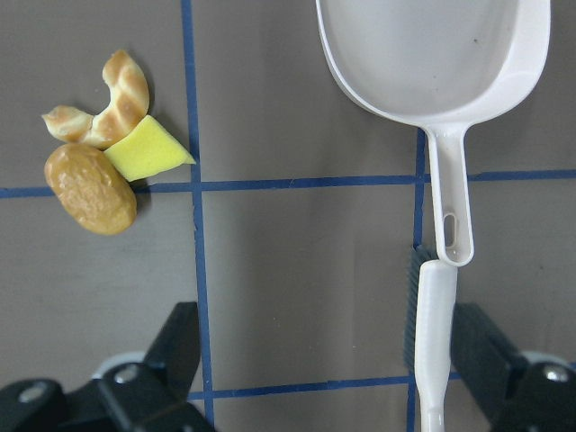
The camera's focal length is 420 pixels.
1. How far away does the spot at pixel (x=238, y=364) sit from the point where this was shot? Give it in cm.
45.7 cm
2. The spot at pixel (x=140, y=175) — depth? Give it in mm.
416 mm
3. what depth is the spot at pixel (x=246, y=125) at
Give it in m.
0.438 m
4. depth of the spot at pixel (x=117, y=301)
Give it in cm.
44.1 cm
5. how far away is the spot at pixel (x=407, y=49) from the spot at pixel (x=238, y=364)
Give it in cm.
38.7 cm
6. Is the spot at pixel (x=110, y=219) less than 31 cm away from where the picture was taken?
No
